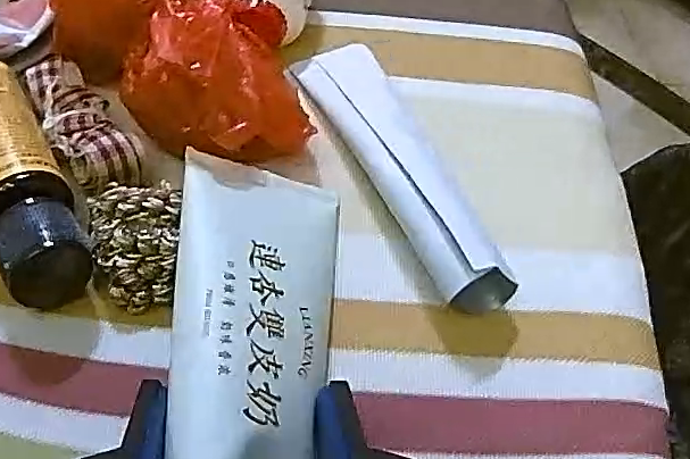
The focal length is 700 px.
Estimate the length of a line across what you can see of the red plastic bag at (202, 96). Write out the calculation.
Actual span ≈ 3.6 cm
Edge pixels: (149, 134), (271, 49)
Span in pixels = √((271 - 149)² + (134 - 49)²) = 149 px
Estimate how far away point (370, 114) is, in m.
0.175
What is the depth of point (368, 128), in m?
0.170
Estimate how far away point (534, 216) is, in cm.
15.9
